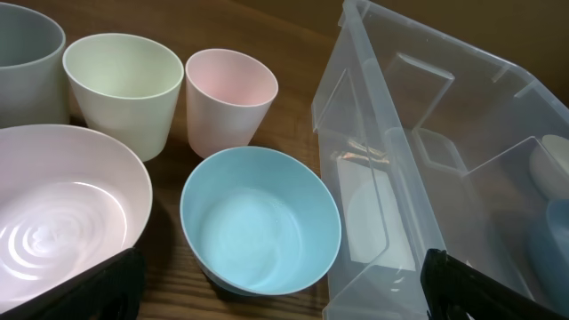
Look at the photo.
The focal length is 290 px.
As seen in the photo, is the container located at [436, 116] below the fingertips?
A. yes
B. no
B
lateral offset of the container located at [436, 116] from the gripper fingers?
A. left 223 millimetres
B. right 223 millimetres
B
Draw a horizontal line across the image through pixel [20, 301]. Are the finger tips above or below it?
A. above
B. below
A
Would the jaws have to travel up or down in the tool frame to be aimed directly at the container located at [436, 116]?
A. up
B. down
B
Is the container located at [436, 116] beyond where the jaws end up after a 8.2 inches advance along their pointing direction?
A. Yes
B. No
A
